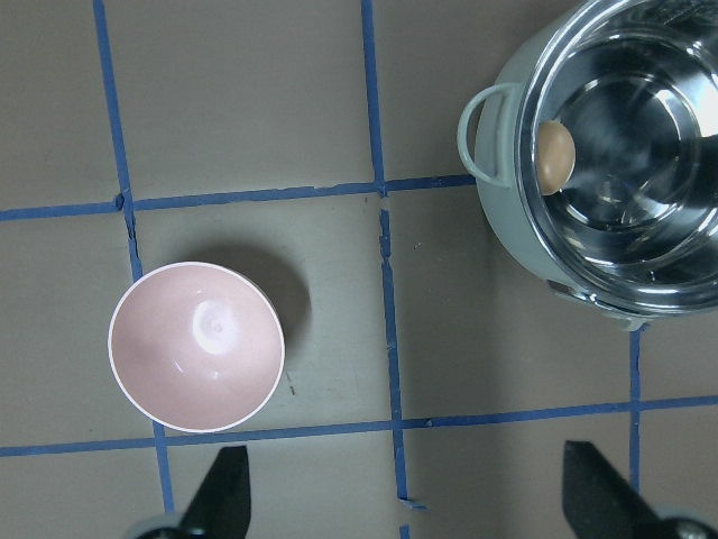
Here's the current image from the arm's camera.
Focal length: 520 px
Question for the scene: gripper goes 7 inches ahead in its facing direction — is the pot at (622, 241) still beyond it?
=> Yes
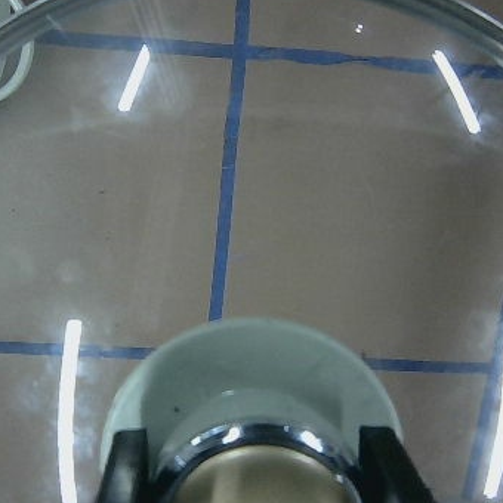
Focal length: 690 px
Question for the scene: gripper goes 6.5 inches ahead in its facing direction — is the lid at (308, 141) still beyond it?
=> Yes
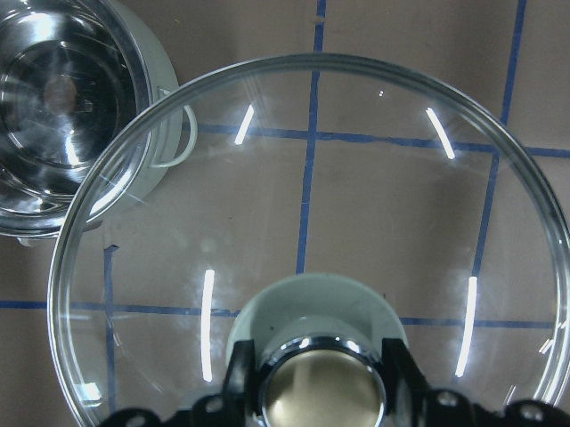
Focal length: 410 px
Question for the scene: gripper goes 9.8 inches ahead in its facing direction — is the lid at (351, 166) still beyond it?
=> Yes
